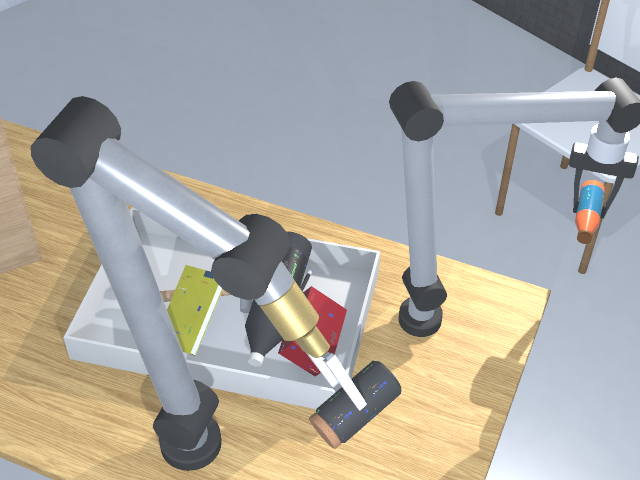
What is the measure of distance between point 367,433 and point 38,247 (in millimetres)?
889

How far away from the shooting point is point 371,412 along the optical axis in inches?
64.51

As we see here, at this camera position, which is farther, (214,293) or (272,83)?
(272,83)

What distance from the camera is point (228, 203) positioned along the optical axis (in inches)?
96.82

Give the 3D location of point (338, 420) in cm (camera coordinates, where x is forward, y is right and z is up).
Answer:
(161.8, 3.0, -29.5)

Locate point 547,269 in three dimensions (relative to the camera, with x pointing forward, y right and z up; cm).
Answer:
(343.8, 79.1, -10.3)

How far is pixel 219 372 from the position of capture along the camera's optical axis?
2.031 m

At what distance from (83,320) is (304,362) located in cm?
49.5

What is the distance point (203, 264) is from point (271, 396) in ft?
1.357

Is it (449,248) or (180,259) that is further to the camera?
(449,248)

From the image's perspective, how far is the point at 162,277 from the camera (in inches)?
90.00

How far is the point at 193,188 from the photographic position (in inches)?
98.23

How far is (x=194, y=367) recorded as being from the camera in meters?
2.039

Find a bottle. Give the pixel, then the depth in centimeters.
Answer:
(589, 210), 208.6 centimeters

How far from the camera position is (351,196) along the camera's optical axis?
3679mm

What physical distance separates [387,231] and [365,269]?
127.1 centimetres

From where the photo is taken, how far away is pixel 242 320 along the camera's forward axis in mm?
2201

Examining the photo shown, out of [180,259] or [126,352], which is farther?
[180,259]

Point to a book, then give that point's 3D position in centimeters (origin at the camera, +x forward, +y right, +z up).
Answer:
(193, 306), at (210.0, -26.9, -14.1)
